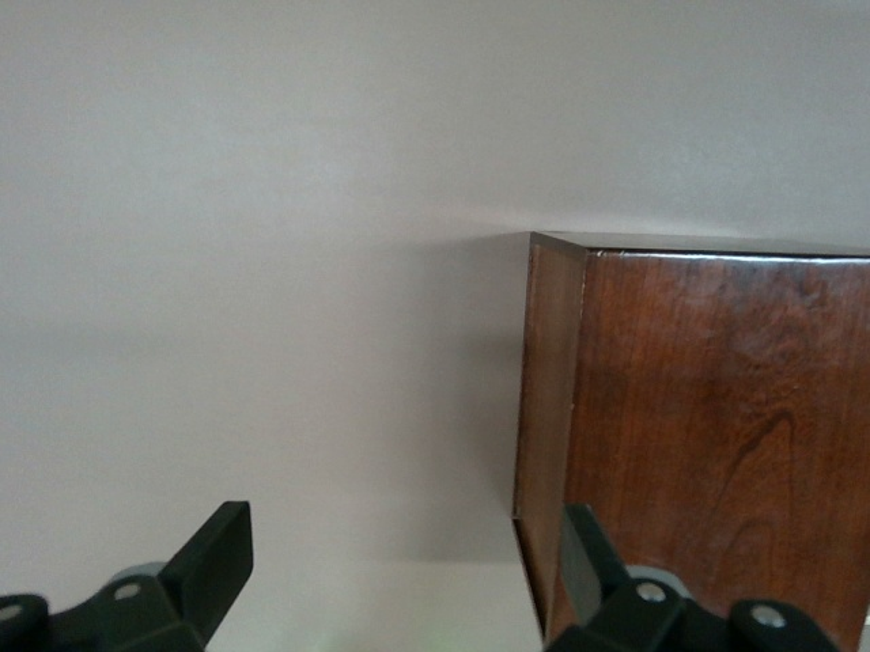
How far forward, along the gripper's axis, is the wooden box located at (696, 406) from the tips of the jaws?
21.5 centimeters
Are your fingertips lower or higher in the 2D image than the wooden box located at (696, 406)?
lower
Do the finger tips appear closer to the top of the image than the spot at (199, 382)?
no
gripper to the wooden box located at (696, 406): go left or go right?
right
